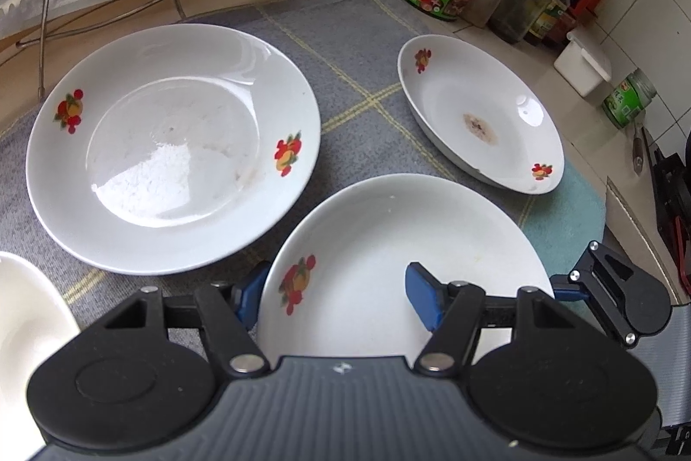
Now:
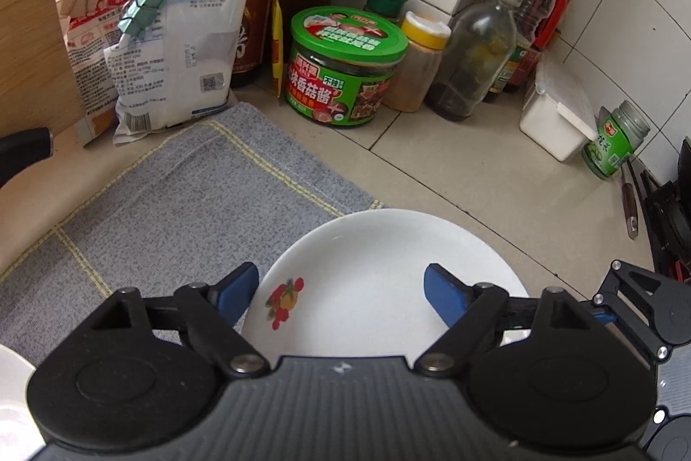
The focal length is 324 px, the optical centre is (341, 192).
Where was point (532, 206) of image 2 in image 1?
[557, 103]
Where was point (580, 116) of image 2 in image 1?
[598, 62]
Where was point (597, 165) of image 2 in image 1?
[613, 114]
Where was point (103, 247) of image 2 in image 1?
[292, 20]
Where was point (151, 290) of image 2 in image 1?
[328, 43]
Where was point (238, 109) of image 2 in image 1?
out of view
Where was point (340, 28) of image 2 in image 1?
out of view
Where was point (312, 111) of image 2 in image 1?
[420, 2]
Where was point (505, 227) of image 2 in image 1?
hidden
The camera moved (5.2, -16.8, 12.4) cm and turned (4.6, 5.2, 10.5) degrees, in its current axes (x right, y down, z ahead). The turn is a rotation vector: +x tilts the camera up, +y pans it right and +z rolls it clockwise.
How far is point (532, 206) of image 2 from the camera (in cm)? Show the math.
In image 1: (557, 103)
Lens distortion: too large to triangulate
Depth by eye ≈ 30.7 cm
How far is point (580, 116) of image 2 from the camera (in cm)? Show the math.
In image 1: (598, 62)
Lens distortion: too large to triangulate
Depth by eye ≈ 32.9 cm
